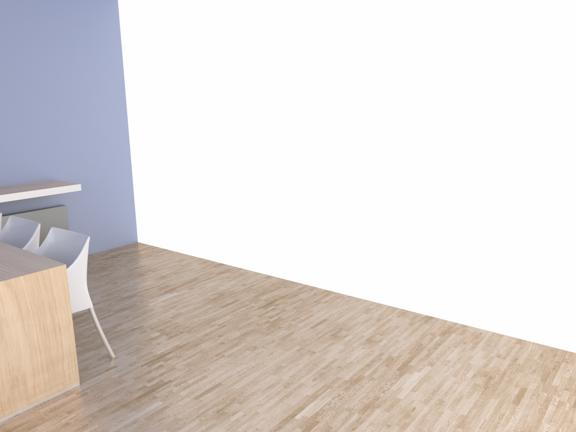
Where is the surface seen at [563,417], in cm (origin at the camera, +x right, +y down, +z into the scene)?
(137, 100, 248)

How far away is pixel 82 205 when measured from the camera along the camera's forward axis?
5.22 m

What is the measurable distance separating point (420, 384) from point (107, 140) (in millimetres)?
4103

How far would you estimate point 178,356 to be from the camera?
3.13 meters

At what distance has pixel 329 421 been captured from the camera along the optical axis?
2470mm

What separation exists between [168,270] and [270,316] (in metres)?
1.50

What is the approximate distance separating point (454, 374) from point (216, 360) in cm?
142

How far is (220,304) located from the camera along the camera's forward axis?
13.0 feet

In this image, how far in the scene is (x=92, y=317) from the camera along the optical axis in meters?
3.02

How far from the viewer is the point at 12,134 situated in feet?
15.1

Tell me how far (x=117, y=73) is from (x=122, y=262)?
2.03 meters

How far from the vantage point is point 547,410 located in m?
2.53

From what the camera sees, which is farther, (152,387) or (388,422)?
(152,387)

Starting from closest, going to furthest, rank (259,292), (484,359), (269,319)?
1. (484,359)
2. (269,319)
3. (259,292)

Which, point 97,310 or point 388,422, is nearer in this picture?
point 388,422

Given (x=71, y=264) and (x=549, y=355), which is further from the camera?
(x=549, y=355)

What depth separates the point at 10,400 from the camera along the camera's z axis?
2528 millimetres

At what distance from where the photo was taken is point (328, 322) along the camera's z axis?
3.60m

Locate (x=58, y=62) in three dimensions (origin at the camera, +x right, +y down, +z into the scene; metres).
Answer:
(-2.23, -1.49, 4.84)

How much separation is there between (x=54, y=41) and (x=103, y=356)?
322cm

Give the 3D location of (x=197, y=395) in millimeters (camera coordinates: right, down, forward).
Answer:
(-494, 975, 2714)

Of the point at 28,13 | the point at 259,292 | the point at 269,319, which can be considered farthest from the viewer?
the point at 28,13

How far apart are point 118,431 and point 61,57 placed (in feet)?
12.5
